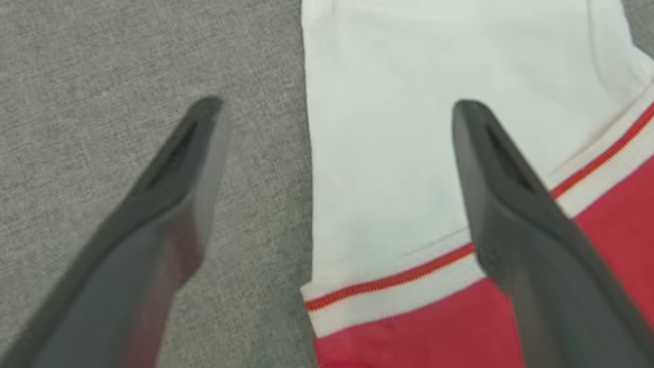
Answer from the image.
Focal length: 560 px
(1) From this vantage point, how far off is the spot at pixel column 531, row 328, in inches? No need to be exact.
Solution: Relative to the camera, the spot at pixel column 531, row 328 sits at a depth of 3 inches.
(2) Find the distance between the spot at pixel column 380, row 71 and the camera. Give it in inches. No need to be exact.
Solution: The camera depth at the spot at pixel column 380, row 71 is 8 inches.
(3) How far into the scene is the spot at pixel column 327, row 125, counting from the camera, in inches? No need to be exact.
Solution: In this image, the depth of the spot at pixel column 327, row 125 is roughly 8 inches.
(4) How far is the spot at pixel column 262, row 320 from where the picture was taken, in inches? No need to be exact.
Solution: In this image, the depth of the spot at pixel column 262, row 320 is roughly 8 inches.
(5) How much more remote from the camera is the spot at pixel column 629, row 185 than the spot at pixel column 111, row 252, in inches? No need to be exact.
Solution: Measured from the camera, the spot at pixel column 629, row 185 sits behind the spot at pixel column 111, row 252 by 5 inches.
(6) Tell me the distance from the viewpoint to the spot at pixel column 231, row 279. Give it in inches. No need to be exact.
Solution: Seen from the camera, the spot at pixel column 231, row 279 lies at a depth of 8 inches.
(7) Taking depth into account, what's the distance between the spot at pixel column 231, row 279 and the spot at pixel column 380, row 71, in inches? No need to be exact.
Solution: In the real scene, the spot at pixel column 231, row 279 and the spot at pixel column 380, row 71 are separated by 4 inches, point to point.
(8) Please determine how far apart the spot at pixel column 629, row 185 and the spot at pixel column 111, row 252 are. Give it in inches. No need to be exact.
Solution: The distance of the spot at pixel column 629, row 185 from the spot at pixel column 111, row 252 is about 7 inches.
